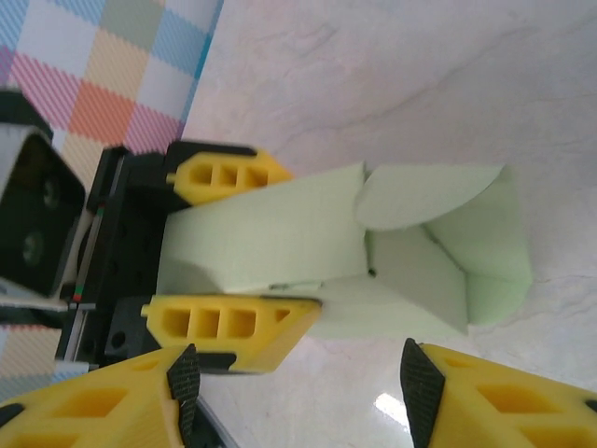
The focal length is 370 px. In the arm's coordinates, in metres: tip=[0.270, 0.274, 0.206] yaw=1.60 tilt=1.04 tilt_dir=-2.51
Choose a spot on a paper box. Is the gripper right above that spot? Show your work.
Paper box: at (280, 238)
Going straight down, the gripper lands at: (518, 354)
Offset right in the image ≈ -0.023 m
Offset up in the image ≈ 0.042 m
Image right, in the arm's axes = (cos(yaw), sin(yaw)) = (cos(1.60), sin(1.60)) = (-0.029, 1.000)
Image up, in the arm's axes = (-sin(yaw), cos(yaw)) = (-1.000, -0.029)
Move = offset right × image right + offset up × image up = -0.023 × (-0.029, 1.000) + 0.042 × (-1.000, -0.029) = (-0.041, -0.024) m
Target = tip + move = (0.270, 0.274) + (-0.041, -0.024) = (0.229, 0.250) m
Length of the move = √((-0.041)² + (-0.024)²) = 0.048 m
Lined up (within 0.02 m)? 0.048 ≥ 0.02, so no
